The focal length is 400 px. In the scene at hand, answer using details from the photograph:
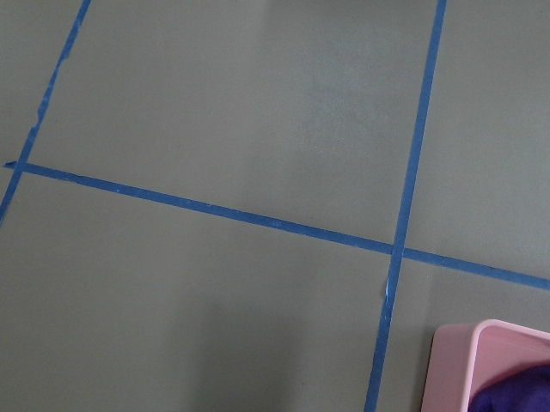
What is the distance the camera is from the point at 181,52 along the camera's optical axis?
17.36 inches

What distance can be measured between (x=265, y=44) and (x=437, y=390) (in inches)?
14.77

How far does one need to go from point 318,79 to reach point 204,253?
0.219 meters

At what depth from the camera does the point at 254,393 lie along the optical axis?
14.20 inches

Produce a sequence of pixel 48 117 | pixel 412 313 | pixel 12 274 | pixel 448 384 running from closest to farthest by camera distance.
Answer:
1. pixel 448 384
2. pixel 412 313
3. pixel 12 274
4. pixel 48 117

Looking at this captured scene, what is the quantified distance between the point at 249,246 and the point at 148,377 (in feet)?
0.498

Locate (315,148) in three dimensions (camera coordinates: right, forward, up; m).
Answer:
(0.041, 0.409, 0.058)

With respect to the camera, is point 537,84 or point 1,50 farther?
point 1,50

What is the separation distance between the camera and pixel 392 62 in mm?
426

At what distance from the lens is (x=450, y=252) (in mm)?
380

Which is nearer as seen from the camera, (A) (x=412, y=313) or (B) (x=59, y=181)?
(A) (x=412, y=313)

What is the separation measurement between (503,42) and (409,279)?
27.7 cm

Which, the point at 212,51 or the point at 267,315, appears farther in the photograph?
the point at 212,51

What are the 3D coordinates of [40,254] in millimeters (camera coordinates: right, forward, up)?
(-235, 397, -50)

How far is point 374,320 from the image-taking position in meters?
0.369

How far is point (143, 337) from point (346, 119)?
0.969 feet

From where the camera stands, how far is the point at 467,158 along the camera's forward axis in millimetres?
399

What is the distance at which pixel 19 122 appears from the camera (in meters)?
0.431

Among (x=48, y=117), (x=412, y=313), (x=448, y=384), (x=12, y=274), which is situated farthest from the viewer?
(x=48, y=117)

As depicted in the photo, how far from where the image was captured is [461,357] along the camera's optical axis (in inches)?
11.10

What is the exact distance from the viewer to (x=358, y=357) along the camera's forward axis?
1.192ft

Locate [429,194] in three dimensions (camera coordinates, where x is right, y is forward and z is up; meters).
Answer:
(0.151, 0.393, 0.010)

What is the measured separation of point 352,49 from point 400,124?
0.100 metres
